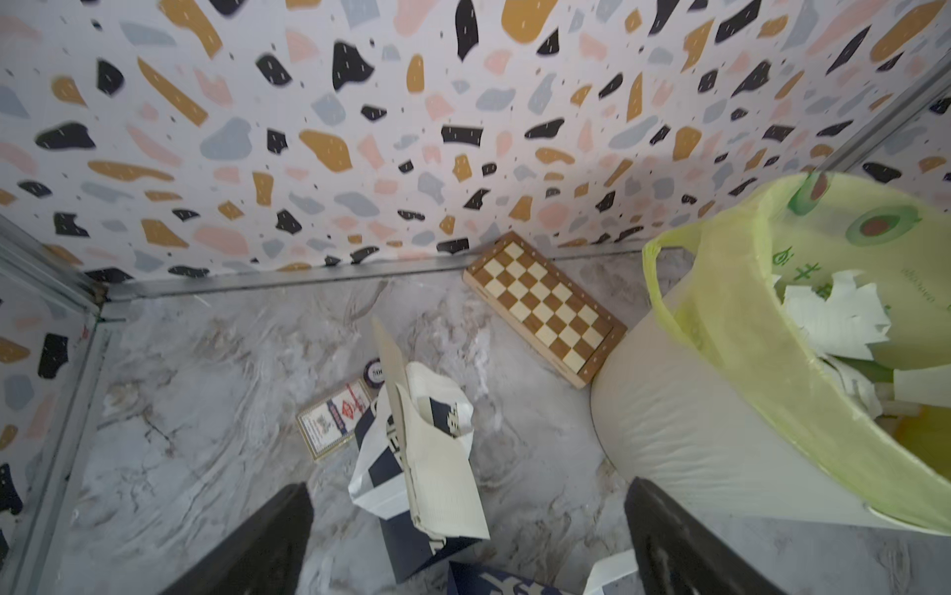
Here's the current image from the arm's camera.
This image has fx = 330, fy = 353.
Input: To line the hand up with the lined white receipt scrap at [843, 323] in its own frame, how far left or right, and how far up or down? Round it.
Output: 36cm to the right, 7cm down
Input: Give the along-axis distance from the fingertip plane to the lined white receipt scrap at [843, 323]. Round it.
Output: 22cm
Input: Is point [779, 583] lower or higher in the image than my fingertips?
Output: lower
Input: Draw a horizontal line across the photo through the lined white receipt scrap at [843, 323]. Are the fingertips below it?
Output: yes
